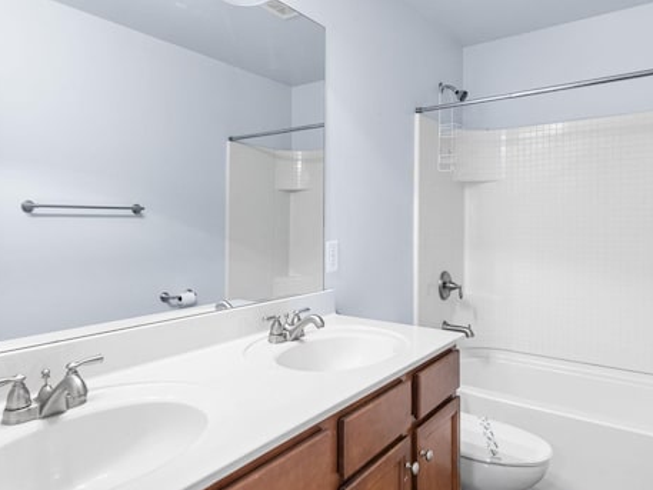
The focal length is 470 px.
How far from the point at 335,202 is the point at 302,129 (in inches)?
12.5

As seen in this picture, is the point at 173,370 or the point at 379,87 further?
the point at 379,87

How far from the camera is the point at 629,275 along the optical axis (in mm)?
2536

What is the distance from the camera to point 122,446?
0.90 m

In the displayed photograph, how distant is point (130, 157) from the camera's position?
3.92 ft

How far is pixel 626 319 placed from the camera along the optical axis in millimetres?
2541

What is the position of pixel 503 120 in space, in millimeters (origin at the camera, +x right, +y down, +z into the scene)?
(1098, -774, 2938)

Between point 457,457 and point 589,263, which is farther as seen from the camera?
point 589,263

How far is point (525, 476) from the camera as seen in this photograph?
171cm

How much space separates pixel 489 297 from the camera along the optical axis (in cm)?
294

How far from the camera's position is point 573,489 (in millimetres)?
2071

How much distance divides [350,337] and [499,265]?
168 centimetres

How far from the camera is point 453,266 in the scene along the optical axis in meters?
2.90

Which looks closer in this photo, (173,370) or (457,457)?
(173,370)

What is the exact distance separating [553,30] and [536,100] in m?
0.40

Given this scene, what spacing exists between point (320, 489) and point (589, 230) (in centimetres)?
233

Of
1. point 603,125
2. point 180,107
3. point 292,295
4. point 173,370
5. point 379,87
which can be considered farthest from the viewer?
point 603,125

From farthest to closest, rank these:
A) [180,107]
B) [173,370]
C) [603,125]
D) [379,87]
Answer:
[603,125]
[379,87]
[180,107]
[173,370]

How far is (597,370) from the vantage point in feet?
8.42

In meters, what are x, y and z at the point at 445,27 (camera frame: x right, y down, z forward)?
(0.69, -1.27, 2.74)

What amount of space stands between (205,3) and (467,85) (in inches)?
82.7

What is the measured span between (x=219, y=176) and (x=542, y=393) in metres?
2.21

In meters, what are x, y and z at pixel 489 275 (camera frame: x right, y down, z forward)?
(1.02, 0.19, 2.97)
